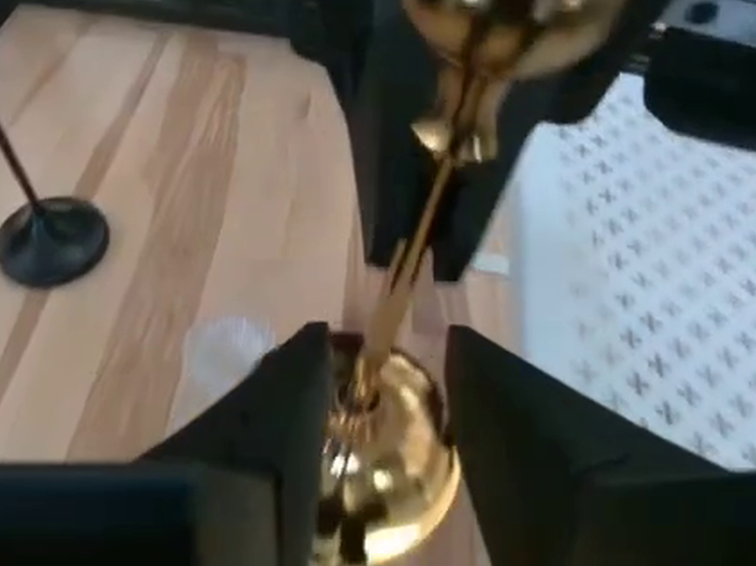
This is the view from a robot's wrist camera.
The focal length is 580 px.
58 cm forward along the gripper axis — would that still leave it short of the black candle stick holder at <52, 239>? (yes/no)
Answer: no
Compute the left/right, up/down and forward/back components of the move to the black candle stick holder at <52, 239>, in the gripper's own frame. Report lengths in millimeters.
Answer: left by 185 mm, down by 62 mm, forward by 239 mm
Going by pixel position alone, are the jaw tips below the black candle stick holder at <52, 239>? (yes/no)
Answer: yes
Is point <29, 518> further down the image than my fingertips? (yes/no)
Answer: yes
